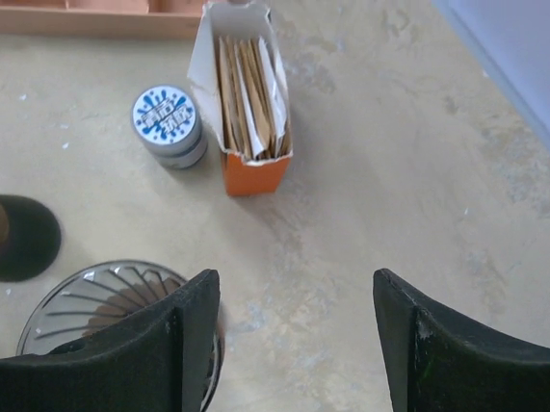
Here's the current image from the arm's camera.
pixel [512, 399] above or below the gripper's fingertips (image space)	Below.
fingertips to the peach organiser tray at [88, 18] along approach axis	14 inches.
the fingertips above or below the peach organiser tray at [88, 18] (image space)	Below.
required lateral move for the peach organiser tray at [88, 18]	Left.
